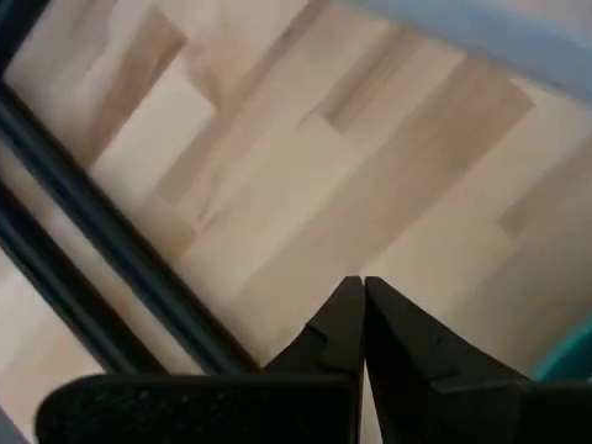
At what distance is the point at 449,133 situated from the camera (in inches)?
8.38

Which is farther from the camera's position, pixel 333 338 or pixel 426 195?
pixel 426 195

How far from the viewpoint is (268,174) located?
242 mm

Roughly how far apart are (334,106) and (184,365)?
0.19 metres

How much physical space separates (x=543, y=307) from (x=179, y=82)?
24.9 cm

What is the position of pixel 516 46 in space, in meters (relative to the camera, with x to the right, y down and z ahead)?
(0.113, -0.090, 0.200)

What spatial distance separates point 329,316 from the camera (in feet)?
0.25

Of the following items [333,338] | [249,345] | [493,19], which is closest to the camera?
[333,338]

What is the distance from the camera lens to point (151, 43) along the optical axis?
0.827 ft

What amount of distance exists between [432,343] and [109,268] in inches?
9.94

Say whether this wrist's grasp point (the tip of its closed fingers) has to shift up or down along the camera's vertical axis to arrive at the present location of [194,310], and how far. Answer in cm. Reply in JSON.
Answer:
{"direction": "down", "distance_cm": 3.5}

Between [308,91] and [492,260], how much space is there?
140mm

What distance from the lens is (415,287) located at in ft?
0.74

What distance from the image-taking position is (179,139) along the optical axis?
255 mm

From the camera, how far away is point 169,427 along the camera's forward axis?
36 millimetres

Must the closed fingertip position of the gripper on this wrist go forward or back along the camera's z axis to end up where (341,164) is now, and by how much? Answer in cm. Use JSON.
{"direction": "forward", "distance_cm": 12.1}

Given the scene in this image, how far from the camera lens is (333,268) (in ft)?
0.78

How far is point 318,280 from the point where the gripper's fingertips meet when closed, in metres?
0.13

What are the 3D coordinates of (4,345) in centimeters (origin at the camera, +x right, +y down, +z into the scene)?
(-21.5, 9.1, 30.0)

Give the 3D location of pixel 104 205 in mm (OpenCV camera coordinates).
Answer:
(-124, -11, 264)

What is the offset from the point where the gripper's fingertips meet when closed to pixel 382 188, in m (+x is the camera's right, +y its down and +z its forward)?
(0.035, -0.040, 0.117)

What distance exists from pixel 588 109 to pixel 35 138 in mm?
325

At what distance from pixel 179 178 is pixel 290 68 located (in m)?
0.10

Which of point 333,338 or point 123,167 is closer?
point 333,338

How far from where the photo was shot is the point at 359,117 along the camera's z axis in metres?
0.22

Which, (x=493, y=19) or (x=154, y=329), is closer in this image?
(x=493, y=19)

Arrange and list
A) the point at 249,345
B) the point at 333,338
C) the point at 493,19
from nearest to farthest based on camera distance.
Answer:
the point at 333,338
the point at 493,19
the point at 249,345
